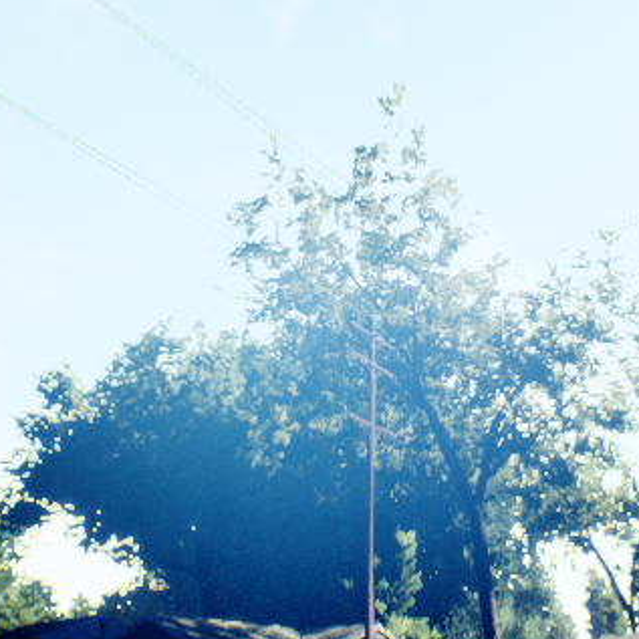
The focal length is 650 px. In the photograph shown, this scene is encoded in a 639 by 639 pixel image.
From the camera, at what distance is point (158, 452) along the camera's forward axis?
63105 millimetres

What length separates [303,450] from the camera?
58130 millimetres

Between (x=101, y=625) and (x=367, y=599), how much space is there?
59649 millimetres

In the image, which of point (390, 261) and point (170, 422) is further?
point (170, 422)

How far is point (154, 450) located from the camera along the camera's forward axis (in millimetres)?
60732

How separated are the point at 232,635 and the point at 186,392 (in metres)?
31.9

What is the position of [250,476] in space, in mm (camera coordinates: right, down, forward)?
(-4965, 12370, 53076)

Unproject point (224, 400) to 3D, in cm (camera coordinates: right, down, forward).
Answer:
(-820, 734, 6152)

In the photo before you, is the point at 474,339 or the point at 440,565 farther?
the point at 440,565

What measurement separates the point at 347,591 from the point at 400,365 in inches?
1163

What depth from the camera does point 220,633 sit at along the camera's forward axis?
32.9m

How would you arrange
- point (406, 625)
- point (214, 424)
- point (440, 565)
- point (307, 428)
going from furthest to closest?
1. point (440, 565)
2. point (214, 424)
3. point (307, 428)
4. point (406, 625)

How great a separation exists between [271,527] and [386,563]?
33.0 feet

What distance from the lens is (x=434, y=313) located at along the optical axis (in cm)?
2636

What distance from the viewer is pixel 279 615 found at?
65.7 m

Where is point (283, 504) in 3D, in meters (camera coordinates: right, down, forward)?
(-2.42, 14.61, 52.92)

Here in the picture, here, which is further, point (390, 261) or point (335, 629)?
point (335, 629)

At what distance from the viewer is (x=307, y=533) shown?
54197 millimetres

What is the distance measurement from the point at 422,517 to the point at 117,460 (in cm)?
2712

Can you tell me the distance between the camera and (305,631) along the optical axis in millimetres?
38470

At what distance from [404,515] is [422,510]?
7.43 ft

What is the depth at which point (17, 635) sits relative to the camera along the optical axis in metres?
63.4

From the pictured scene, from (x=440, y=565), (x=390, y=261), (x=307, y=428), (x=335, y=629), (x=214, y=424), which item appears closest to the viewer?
(x=390, y=261)
